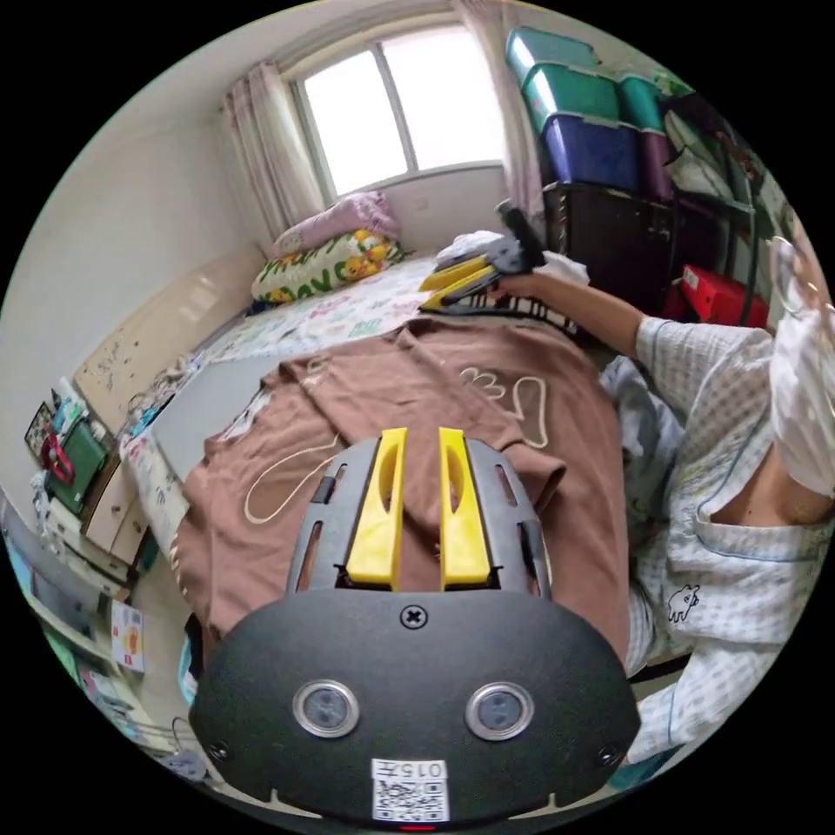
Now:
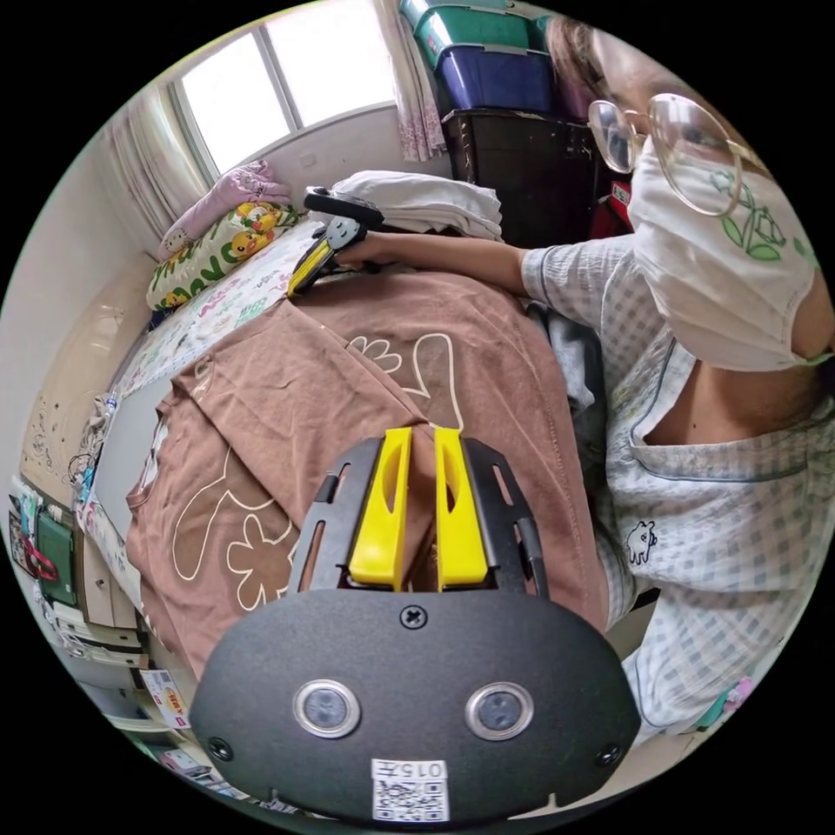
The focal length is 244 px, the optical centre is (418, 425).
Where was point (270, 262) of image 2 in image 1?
[380, 289]
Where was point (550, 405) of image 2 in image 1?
[607, 446]
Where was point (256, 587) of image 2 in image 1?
hidden
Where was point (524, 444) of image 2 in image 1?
[589, 463]
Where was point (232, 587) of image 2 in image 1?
hidden
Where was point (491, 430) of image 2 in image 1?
[568, 449]
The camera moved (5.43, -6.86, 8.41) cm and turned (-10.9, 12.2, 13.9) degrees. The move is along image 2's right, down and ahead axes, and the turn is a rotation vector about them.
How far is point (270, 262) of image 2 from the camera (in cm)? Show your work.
In image 1: (380, 289)
Lens distortion: too large to triangulate
Estimated depth ≈ 74.3 cm
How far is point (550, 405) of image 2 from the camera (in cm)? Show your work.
In image 1: (607, 446)
Lens distortion: too large to triangulate
Estimated depth ≈ 25.3 cm
